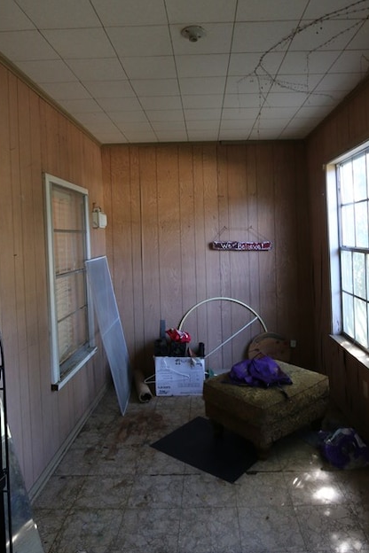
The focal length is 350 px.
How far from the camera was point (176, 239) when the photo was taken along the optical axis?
391 centimetres

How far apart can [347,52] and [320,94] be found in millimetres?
617

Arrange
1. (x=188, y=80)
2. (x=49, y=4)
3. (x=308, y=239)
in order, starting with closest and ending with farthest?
(x=49, y=4)
(x=188, y=80)
(x=308, y=239)

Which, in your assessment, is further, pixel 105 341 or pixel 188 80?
pixel 105 341

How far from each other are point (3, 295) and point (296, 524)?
2017mm

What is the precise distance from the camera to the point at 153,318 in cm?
403

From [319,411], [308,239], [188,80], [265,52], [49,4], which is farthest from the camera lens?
[308,239]

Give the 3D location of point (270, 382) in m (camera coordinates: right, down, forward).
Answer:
(0.62, 0.74, 2.61)

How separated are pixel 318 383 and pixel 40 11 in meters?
2.87

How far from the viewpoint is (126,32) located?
166 centimetres

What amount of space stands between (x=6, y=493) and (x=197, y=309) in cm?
260

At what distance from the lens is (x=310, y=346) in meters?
3.92

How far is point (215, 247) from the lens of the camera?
389cm

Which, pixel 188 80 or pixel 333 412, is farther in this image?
pixel 333 412

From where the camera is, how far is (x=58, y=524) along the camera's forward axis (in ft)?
6.94

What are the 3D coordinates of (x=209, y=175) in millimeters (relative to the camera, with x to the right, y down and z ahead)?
(285, -1139, 3807)

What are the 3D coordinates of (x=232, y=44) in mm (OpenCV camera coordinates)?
(264, -1267, 1779)

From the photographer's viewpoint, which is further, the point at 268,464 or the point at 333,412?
the point at 333,412

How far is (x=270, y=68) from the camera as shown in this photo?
6.77 feet

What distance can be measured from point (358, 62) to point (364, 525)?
103 inches

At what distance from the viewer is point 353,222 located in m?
2.88

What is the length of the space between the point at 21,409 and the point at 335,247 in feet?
9.00

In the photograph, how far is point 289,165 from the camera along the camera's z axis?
3754 millimetres
